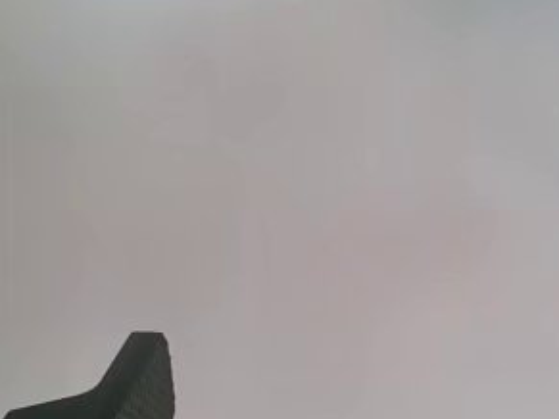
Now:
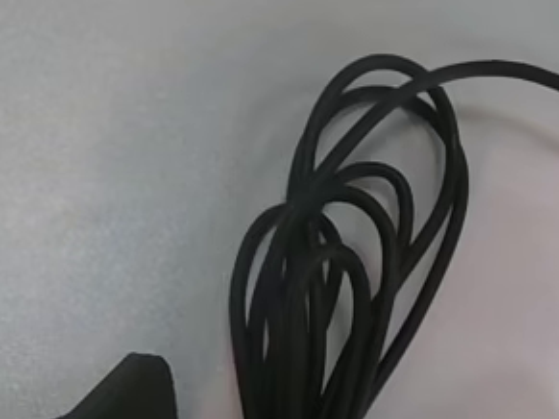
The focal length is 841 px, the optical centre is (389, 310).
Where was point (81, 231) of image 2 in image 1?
out of view
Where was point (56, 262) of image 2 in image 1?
out of view
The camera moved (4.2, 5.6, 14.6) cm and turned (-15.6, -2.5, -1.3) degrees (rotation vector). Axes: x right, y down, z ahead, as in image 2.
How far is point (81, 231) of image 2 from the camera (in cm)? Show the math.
Same point in image 1: out of view, so can't triangulate
Estimated depth ≈ 16.3 cm
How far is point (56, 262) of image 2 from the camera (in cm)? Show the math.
Same point in image 1: out of view, so can't triangulate
Estimated depth ≈ 16.2 cm
